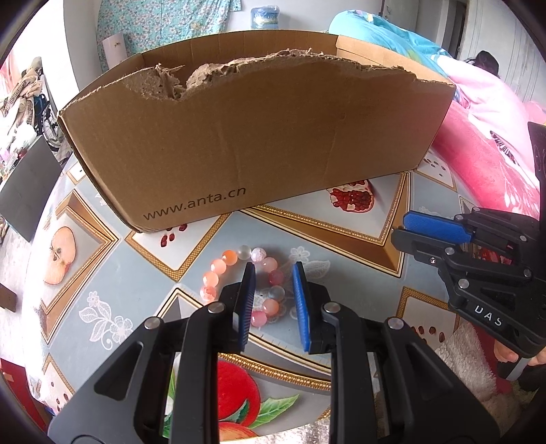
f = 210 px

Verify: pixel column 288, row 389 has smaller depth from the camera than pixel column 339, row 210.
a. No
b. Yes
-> b.
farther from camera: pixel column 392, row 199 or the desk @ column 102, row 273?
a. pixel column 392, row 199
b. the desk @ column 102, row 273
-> a.
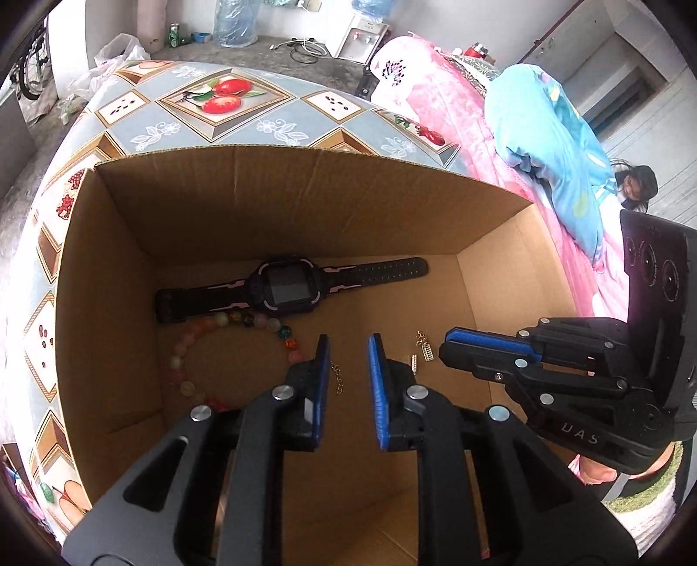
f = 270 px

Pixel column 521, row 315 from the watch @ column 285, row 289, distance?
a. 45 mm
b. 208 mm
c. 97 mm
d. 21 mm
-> b.
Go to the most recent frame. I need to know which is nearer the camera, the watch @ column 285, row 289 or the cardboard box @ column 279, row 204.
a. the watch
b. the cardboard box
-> b.
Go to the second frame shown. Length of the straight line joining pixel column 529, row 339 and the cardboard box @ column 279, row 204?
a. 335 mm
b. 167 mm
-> b.
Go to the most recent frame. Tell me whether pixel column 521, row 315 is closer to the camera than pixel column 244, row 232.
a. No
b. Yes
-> a.
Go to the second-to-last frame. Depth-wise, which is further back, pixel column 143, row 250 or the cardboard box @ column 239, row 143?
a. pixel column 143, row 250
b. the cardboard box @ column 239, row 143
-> a.
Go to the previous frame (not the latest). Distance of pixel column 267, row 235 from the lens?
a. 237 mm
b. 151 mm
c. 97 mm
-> b.
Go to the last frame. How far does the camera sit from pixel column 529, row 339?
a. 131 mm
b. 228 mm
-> a.
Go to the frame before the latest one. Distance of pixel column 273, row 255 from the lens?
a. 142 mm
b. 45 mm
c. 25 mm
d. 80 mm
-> a.
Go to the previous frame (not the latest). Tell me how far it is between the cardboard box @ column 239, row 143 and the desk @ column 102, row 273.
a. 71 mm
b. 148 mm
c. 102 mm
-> b.
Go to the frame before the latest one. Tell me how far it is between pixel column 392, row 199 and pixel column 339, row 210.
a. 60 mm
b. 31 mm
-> a.
